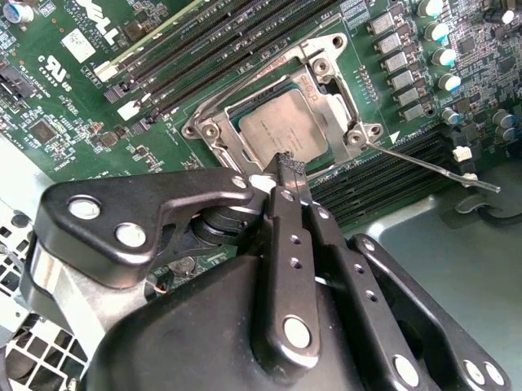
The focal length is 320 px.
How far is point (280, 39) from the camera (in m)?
0.161
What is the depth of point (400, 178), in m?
0.208
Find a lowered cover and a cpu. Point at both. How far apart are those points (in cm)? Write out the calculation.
Lowered cover: at (338, 104), depth ≈ 16.6 cm
Cpu: at (273, 130), depth ≈ 18.1 cm
Offset in the image plane ≈ 3.5 cm
Depth offset = 18.1 − 16.6 = 1.5 cm
Distance = √(offset in the image plane² + depth offset²) = √(3.5² + 1.5²) = 3.8 cm
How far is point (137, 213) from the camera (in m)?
0.077
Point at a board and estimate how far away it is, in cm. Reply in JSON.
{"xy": [65, 106], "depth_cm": 18.0}
